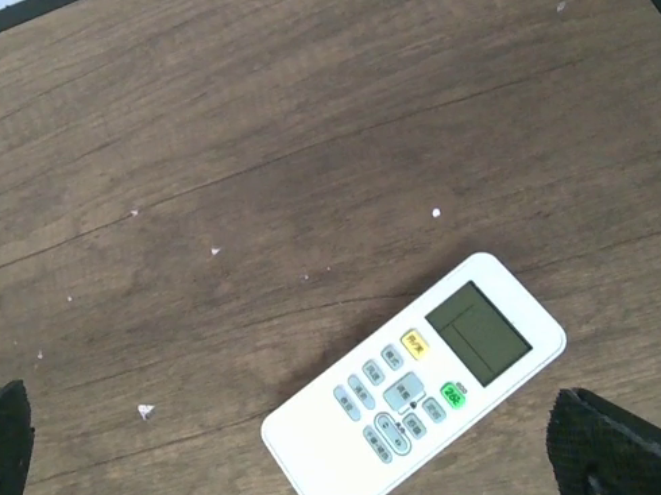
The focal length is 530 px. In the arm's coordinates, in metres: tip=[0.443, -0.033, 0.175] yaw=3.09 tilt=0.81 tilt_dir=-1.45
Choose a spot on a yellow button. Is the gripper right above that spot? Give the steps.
Yellow button: pixel (414, 343)
Where the gripper would land: (354, 427)
Gap right in the image ≈ 0.027 m
Gap up in the image ≈ 0.034 m
Image right, in the arm's axes = (cos(yaw), sin(yaw)) = (cos(3.09), sin(3.09)) = (-0.999, 0.052)
Image up, in the arm's axes = (-sin(yaw), cos(yaw)) = (-0.052, -0.999)
Move = gap right × image right + gap up × image up = 0.027 × (-0.999, 0.052) + 0.034 × (-0.052, -0.999) = (-0.029, -0.033) m
Goal = tip + move = (0.443, -0.033) + (-0.029, -0.033) = (0.414, -0.066) m
Distance to move = √((-0.029)² + (-0.033)²) = 0.044 m
Lined up (within 0.02 m)? 0.044 ≥ 0.02, so no
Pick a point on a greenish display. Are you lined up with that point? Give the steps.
Greenish display: pixel (471, 325)
Where the gripper would land: (354, 427)
Gap right in the image ≈ 0.052 m
Gap up in the image ≈ 0.042 m
Image right, in the arm's axes = (cos(yaw), sin(yaw)) = (cos(3.09), sin(3.09)) = (-0.999, 0.052)
Image up, in the arm's axes = (-sin(yaw), cos(yaw)) = (-0.052, -0.999)
Move = gap right × image right + gap up × image up = 0.052 × (-0.999, 0.052) + 0.042 × (-0.052, -0.999) = (-0.054, -0.039) m
Goal = tip + move = (0.443, -0.033) + (-0.054, -0.039) = (0.389, -0.072) m
Distance to move = √((-0.054)² + (-0.039)²) = 0.067 m
Lined up (within 0.02 m)? 0.067 ≥ 0.02, so no
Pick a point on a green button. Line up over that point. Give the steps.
Green button: pixel (449, 390)
Where the gripper would land: (354, 427)
Gap right in the image ≈ 0.040 m
Gap up in the image ≈ 0.014 m
Image right, in the arm's axes = (cos(yaw), sin(yaw)) = (cos(3.09), sin(3.09)) = (-0.999, 0.052)
Image up, in the arm's axes = (-sin(yaw), cos(yaw)) = (-0.052, -0.999)
Move = gap right × image right + gap up × image up = 0.040 × (-0.999, 0.052) + 0.014 × (-0.052, -0.999) = (-0.041, -0.012) m
Goal = tip + move = (0.443, -0.033) + (-0.041, -0.012) = (0.402, -0.045) m
Distance to move = √((-0.041)² + (-0.012)²) = 0.043 m
Lined up to begin with (within 0.02 m)? 0.043 ≥ 0.02, so no
